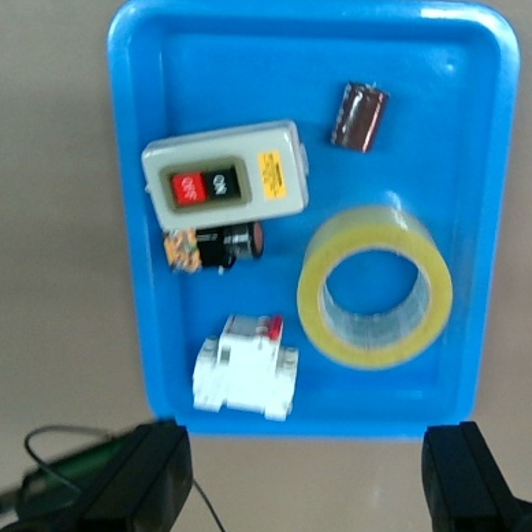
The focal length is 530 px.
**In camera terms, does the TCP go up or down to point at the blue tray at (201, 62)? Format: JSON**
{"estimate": "up"}

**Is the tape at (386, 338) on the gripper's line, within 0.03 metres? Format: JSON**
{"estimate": false}

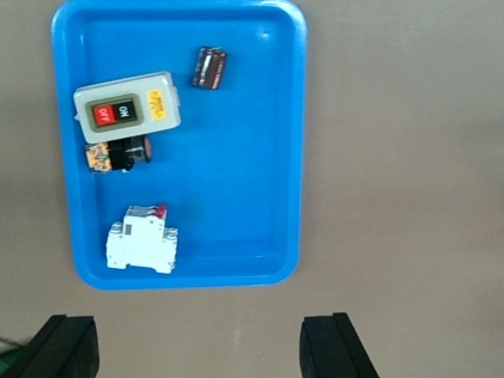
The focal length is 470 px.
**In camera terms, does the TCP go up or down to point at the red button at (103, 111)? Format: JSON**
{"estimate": "up"}

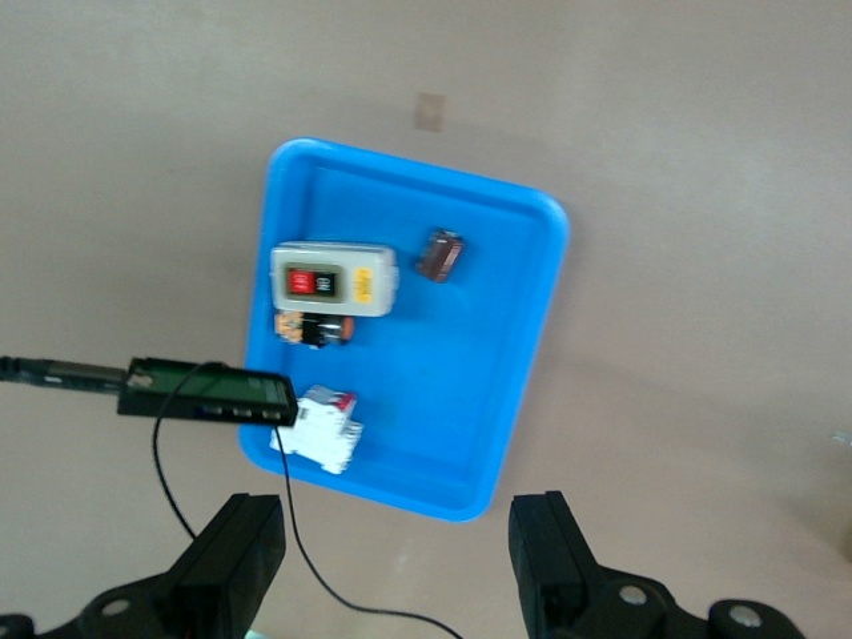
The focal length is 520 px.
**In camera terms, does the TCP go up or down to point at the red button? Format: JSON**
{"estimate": "up"}

